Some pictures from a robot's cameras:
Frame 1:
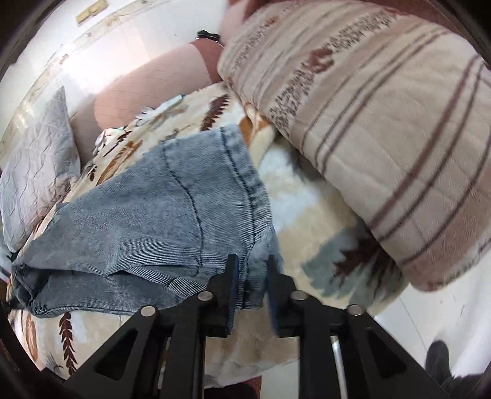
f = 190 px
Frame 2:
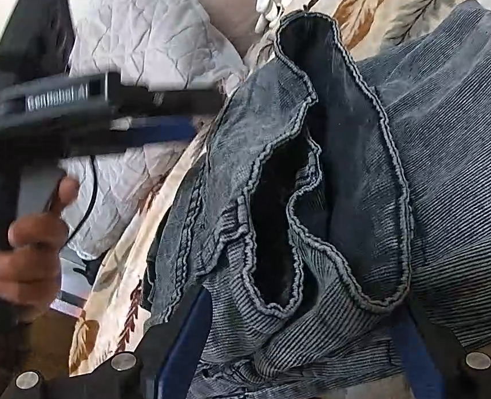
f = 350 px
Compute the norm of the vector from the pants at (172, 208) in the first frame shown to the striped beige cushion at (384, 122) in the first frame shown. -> My estimate is 218 mm.
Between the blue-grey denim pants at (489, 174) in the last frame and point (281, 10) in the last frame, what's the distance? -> Straight line: 508 mm.
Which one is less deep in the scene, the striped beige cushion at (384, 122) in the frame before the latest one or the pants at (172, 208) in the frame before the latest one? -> The closer one is the striped beige cushion.
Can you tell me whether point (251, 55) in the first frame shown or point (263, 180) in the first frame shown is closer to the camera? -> Point (263, 180) in the first frame shown.
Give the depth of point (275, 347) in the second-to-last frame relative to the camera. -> Looks like 125 mm.
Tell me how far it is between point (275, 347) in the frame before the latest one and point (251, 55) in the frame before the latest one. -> ~473 mm
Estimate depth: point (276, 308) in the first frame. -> Around 72 mm.
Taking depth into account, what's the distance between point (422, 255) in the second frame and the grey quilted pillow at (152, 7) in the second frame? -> Close to 532 mm.
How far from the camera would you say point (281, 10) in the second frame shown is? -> The camera is 520 mm from point (281, 10) in the second frame shown.
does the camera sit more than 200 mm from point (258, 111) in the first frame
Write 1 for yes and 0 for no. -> 1
